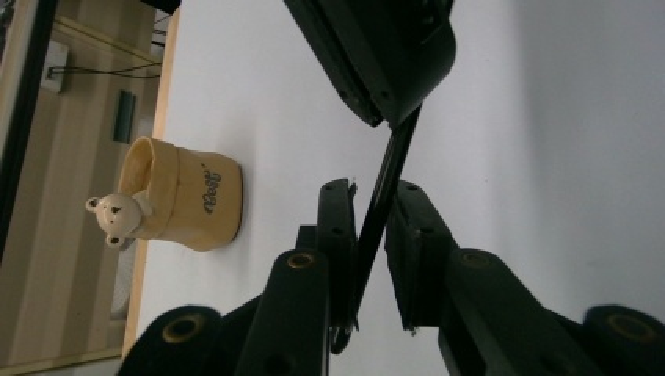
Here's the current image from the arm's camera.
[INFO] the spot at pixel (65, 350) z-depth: 113.8cm.
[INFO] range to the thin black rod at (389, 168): 8.1cm.
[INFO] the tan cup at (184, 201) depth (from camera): 24.8cm.
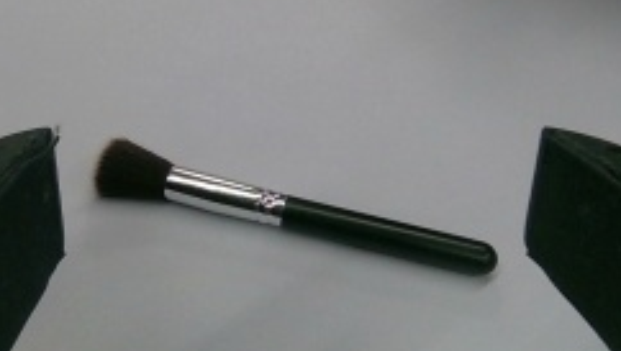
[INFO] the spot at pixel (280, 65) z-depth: 27.1cm.
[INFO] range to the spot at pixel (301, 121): 24.6cm.
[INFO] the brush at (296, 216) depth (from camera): 20.4cm.
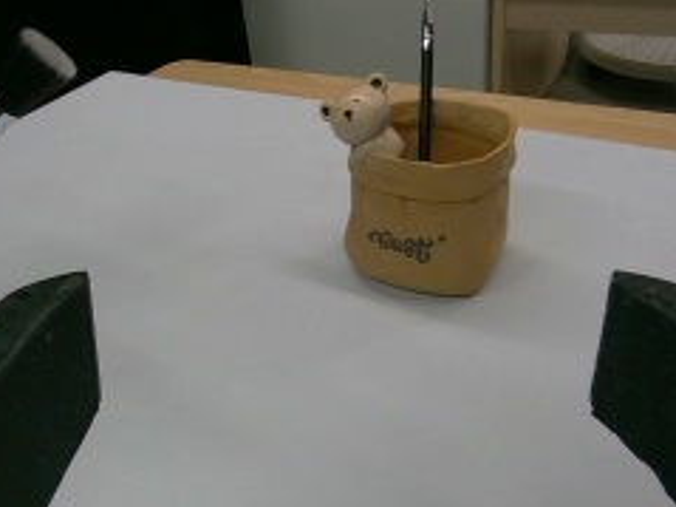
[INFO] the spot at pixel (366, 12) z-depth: 159.3cm.
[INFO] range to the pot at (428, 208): 28.1cm.
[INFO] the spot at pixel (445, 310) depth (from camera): 30.7cm.
